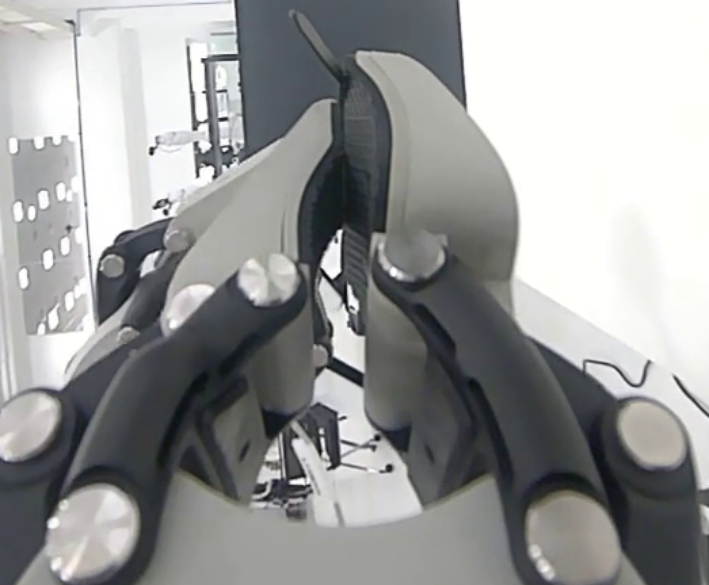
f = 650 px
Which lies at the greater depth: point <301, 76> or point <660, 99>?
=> point <301, 76>
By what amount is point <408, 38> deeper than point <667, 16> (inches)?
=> approximately 53.7in
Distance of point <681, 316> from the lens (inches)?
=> approximately 14.5in
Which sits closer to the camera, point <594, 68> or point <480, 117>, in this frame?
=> point <594, 68>
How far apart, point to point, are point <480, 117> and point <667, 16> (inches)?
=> approximately 11.3in
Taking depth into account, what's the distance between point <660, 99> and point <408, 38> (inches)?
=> approximately 57.5in
